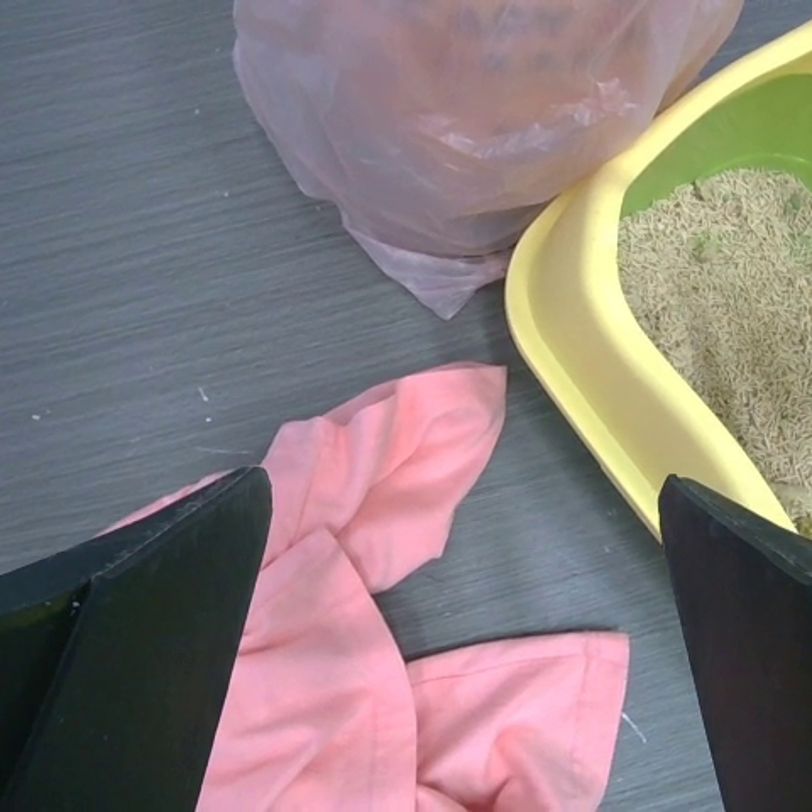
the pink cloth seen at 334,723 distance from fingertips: 26.3 cm
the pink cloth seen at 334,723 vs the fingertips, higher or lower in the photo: lower
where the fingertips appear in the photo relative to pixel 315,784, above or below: above
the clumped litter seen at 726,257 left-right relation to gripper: right
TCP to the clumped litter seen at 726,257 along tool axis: 28.4 cm
